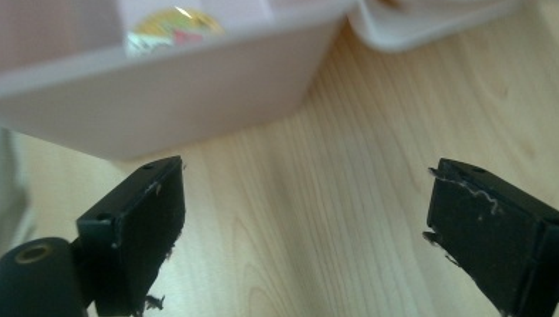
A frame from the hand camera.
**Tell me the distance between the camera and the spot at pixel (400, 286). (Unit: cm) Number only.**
21

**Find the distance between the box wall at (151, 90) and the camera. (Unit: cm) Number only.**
13

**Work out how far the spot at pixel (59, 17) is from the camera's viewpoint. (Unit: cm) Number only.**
21

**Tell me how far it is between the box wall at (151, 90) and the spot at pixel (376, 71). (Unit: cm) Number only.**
17

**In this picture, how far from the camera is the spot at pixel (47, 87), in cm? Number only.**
11

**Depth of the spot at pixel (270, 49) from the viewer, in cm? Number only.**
12

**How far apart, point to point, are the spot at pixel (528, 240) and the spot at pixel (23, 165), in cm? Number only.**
26

